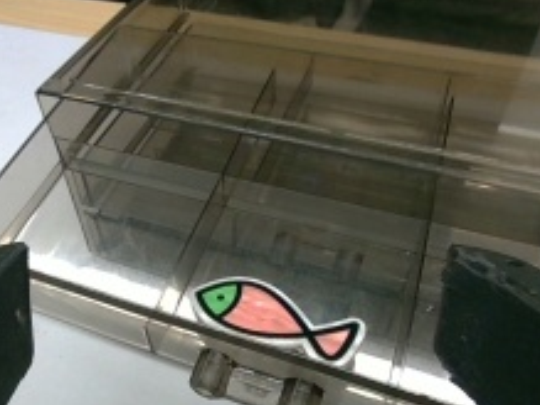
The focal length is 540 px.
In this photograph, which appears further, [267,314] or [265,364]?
[267,314]

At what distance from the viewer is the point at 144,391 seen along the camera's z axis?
0.23m

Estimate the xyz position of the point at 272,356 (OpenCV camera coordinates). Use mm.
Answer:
(0, 41, 140)

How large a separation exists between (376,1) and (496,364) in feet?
0.68

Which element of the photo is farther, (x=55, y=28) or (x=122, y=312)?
(x=55, y=28)

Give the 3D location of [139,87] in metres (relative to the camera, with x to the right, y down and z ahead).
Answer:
(-0.064, -0.056, 0.259)

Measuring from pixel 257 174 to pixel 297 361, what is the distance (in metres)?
0.08

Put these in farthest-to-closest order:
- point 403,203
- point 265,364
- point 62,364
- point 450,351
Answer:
point 62,364, point 403,203, point 265,364, point 450,351

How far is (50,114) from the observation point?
202mm

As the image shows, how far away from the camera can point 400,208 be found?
0.650 feet

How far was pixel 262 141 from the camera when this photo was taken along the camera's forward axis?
19.4cm

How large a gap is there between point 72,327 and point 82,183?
76mm

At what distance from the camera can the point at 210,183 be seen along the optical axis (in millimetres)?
201

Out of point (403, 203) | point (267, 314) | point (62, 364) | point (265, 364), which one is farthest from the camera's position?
point (62, 364)

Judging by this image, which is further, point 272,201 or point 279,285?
point 272,201

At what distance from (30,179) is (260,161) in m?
0.09

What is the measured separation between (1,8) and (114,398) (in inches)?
17.10

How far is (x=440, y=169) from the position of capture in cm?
18.1

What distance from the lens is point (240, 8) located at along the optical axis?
281 mm

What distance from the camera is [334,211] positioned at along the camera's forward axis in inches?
7.54

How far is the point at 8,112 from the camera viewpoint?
36.3 cm

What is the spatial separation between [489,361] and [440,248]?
0.328 ft

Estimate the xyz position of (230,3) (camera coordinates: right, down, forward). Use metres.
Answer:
(-0.021, -0.102, 0.282)
